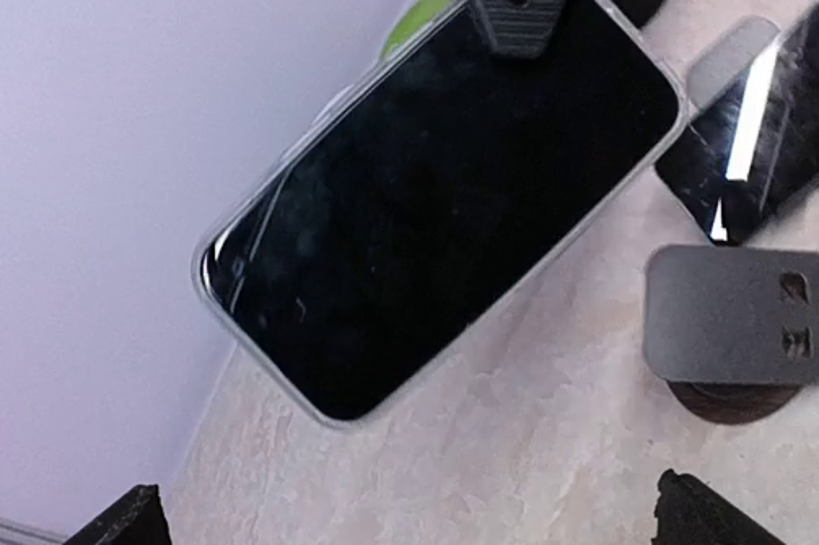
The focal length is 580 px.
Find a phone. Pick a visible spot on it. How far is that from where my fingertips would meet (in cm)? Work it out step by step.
Where the fingertips would meet: at (412, 519), depth ≈ 9.4 cm
Phone: at (466, 161), depth ≈ 15.5 cm
Forward = object depth - fingertip depth = 15.5 - 9.4 = 6.1 cm
Right of the fingertips ≈ 1.5 cm
Down from the fingertips ≈ -7.1 cm
Straight-line distance = √(forward² + right² + down²) = √(6.1² + 1.5² + (-7.1)²) = 9.5 cm
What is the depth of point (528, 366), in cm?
37.1
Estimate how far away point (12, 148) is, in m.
0.559
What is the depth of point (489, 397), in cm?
38.3
